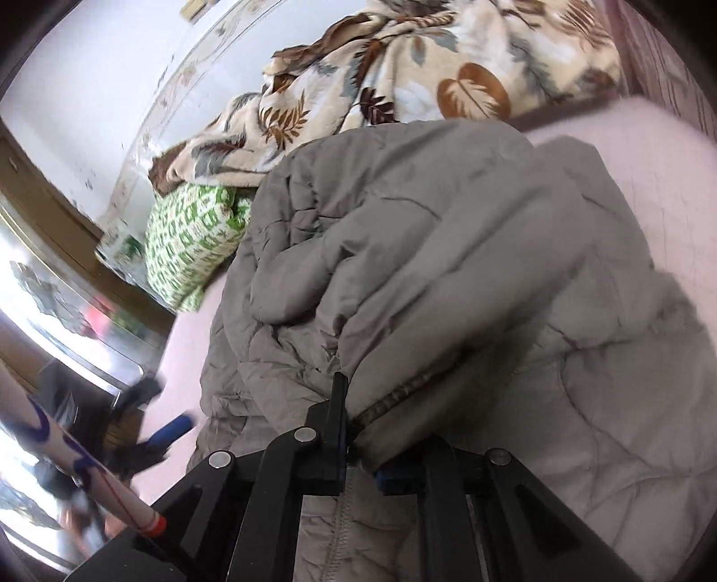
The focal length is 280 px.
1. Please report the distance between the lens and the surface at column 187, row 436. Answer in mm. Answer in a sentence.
The camera is separated from the surface at column 187, row 436 by 377 mm.
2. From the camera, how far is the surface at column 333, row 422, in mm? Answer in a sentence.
Relative to the camera, the surface at column 333, row 422 sits at a depth of 87 mm.
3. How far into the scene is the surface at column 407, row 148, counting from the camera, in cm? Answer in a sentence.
Measured from the camera, the surface at column 407, row 148 is 15.5 cm away.
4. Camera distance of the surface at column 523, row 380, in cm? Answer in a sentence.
The camera is separated from the surface at column 523, row 380 by 13.6 cm.
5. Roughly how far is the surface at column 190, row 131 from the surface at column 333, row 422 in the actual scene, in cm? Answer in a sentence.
The 3D distance between the surface at column 190, row 131 and the surface at column 333, row 422 comes to 95.4 cm.
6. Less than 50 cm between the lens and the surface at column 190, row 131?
no
